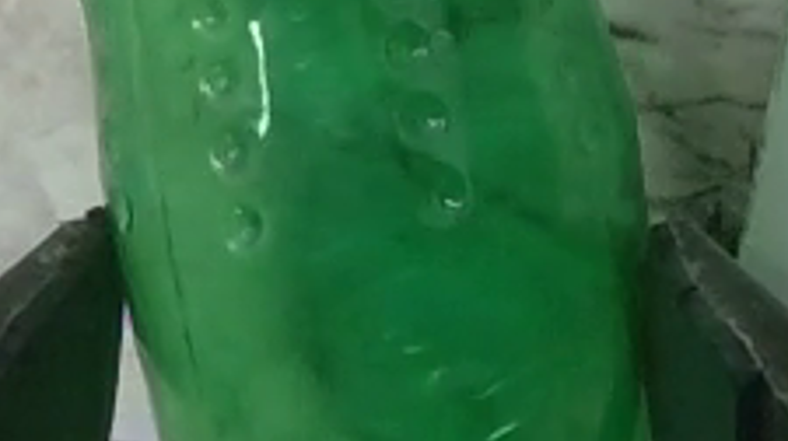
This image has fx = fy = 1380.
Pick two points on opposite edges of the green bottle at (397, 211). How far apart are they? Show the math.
True span ≈ 5.4 cm
Edges: (119, 265), (638, 165)
Span in the image = √((638 - 119)² + (265 - 165)²) = 529 px
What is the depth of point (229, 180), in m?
0.130
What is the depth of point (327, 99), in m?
0.128
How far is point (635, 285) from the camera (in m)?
0.143
